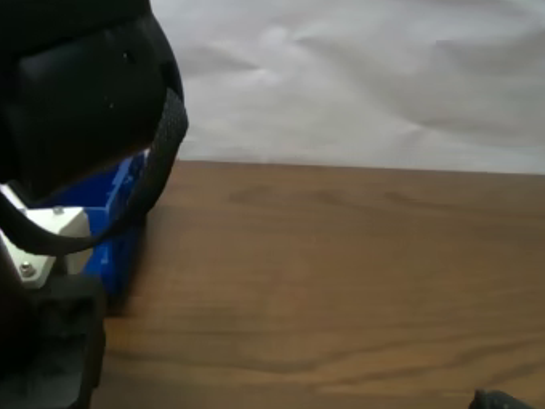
depth reading for point <414, 193>: 56.4 cm
camera depth of point <247, 24>: 53.6 cm
farther of point <34, 400> and point <468, 214>: point <468, 214>
